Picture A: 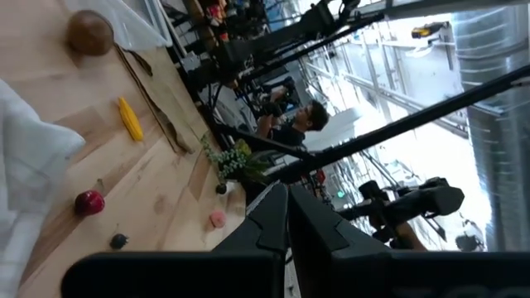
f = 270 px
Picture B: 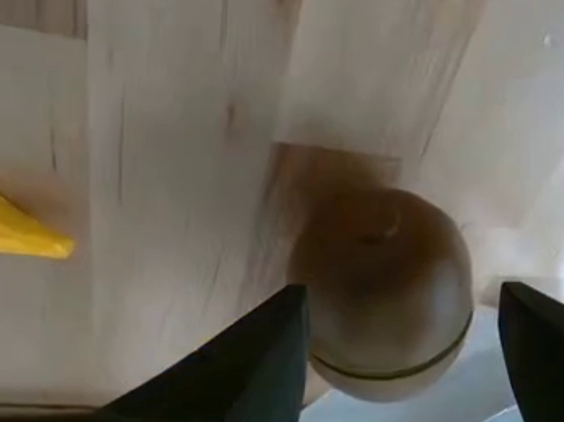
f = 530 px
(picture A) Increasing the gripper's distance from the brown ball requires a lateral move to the right.
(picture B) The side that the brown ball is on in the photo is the right.
